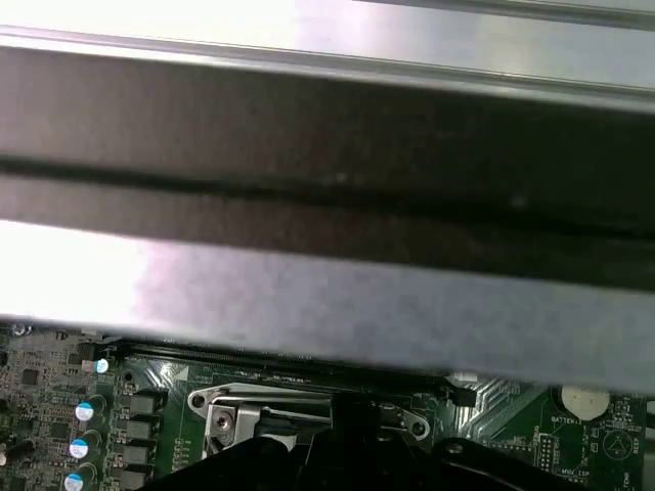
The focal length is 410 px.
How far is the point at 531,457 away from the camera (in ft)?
0.560

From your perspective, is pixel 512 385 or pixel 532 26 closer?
pixel 512 385

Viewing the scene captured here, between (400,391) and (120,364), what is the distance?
0.122 m

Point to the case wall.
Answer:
(328, 133)

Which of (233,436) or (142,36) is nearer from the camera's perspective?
(233,436)

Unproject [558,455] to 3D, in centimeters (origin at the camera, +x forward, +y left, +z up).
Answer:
(17.1, -9.9, -8.7)

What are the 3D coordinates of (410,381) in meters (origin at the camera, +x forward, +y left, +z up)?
(0.172, -0.036, -0.055)

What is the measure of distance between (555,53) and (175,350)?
0.229 metres

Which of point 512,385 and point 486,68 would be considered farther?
point 486,68

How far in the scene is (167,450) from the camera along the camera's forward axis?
6.80 inches

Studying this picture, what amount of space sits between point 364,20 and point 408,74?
3.5cm

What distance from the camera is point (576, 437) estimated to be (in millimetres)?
171

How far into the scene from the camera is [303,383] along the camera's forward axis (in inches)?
6.81

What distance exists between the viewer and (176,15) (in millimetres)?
203

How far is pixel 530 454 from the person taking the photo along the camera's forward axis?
17.1 cm

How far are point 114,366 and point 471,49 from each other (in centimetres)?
22.4

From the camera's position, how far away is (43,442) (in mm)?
174

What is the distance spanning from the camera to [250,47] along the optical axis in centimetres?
20.2
